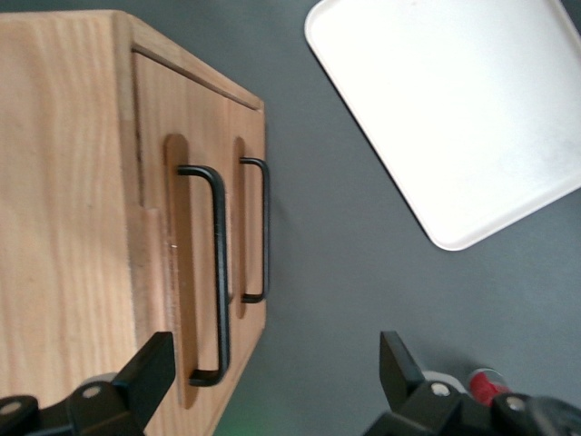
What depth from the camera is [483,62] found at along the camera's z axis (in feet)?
1.462

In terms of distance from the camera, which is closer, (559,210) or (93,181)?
(93,181)

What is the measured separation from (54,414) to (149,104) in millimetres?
169

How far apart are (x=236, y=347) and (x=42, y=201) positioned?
0.885ft

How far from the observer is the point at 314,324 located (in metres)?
0.551

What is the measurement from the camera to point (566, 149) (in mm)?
449

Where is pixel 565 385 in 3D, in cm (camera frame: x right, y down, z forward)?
(39.5, 24.4, 50.7)

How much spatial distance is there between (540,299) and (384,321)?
0.719ft

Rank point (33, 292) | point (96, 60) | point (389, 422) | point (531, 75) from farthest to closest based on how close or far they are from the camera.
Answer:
point (531, 75)
point (33, 292)
point (96, 60)
point (389, 422)

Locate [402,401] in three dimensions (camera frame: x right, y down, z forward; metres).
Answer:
(0.033, 0.055, 0.105)

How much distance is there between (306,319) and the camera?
21.74 inches

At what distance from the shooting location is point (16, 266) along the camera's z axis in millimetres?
214

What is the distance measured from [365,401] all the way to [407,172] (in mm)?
372

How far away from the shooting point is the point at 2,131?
0.199 metres

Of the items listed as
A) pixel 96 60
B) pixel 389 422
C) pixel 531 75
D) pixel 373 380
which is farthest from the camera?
pixel 373 380

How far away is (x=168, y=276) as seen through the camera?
0.787 feet

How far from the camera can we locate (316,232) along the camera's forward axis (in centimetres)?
52.3

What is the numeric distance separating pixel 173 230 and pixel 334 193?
307mm

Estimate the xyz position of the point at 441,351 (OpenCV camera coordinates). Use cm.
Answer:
(22.2, 20.2, 52.6)

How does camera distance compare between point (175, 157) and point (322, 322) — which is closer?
point (175, 157)

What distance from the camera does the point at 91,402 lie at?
94mm

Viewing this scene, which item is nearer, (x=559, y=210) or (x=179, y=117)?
(x=179, y=117)

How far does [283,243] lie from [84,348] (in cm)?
34.3
